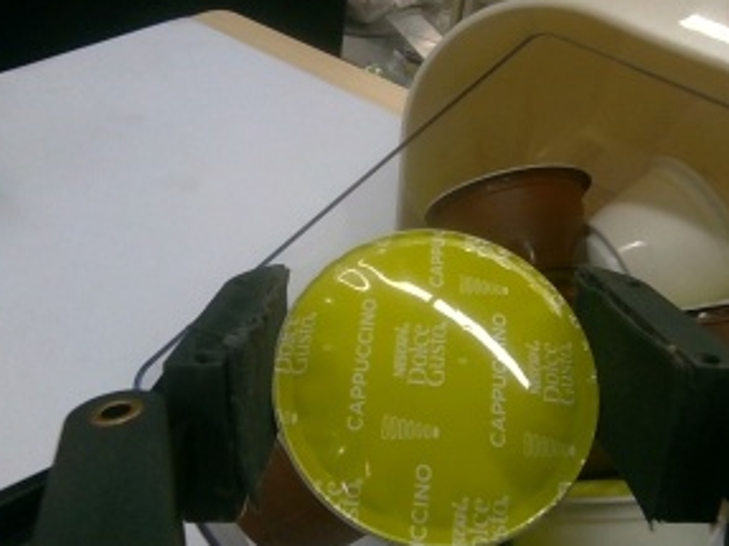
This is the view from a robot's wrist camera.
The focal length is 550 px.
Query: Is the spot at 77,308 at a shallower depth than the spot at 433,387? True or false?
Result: false
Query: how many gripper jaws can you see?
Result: two
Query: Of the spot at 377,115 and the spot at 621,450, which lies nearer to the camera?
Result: the spot at 621,450
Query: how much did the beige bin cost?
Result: i can't tell what the bin cost from a photo.
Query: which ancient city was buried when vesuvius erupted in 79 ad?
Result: pompeii
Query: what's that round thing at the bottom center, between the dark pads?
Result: it's a dolce gusto cappuccino capsule, seen from its shiny yellow-green lid.
